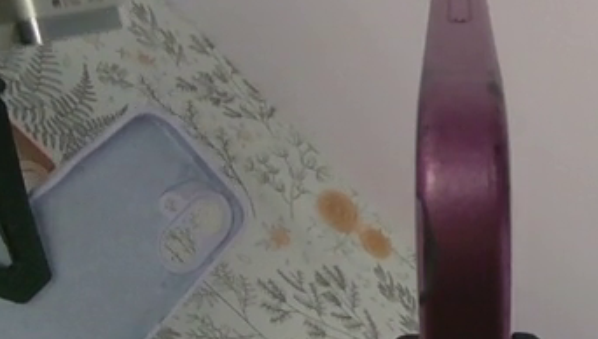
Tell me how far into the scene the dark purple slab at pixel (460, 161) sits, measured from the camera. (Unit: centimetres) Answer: Seen from the camera, the dark purple slab at pixel (460, 161) lies at a depth of 6.5 cm.
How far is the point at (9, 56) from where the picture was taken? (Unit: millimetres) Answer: The distance from the camera to the point at (9, 56) is 556 mm.
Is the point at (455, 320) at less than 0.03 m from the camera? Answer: No
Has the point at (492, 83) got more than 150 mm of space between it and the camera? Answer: No
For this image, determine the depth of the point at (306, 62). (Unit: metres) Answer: Relative to the camera, the point at (306, 62) sits at a depth of 0.623 m.
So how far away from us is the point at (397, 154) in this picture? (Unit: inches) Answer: Seen from the camera, the point at (397, 154) lies at a depth of 24.1 in.
